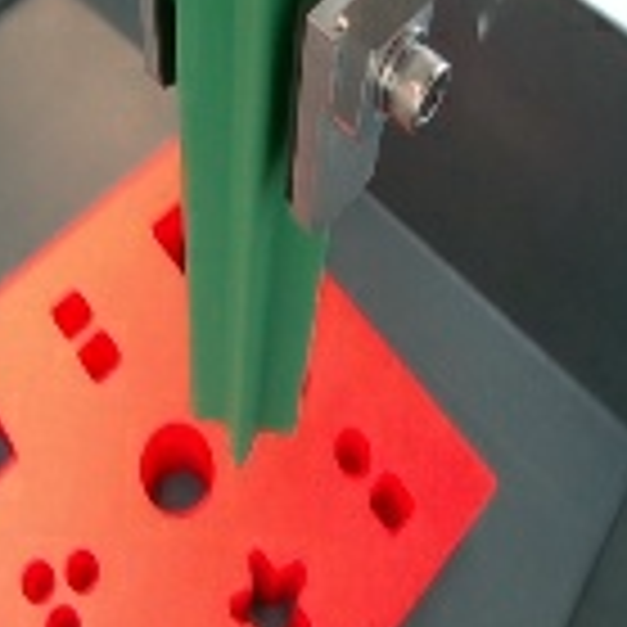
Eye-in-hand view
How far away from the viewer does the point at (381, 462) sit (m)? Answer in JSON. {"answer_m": 0.362}
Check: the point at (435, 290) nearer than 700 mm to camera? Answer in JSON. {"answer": true}
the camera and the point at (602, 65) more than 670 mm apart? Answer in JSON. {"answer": false}
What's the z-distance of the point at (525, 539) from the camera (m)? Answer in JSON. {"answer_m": 0.413}
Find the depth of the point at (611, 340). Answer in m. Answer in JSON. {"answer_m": 0.427}
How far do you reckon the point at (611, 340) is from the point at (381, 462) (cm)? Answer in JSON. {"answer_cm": 15.7}
